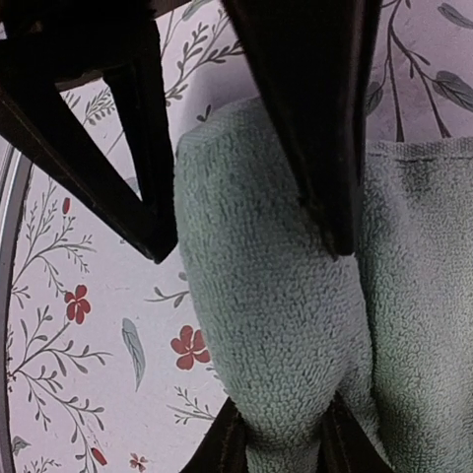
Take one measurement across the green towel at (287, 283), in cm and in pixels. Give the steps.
Actual span: about 4.0 cm
Edge pixels: (197, 313), (355, 261)
Span in the image = sqrt((355 - 197)^2 + (313 - 261)^2) = 166 px
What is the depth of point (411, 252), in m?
0.104
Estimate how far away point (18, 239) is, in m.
0.149
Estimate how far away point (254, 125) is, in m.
0.077
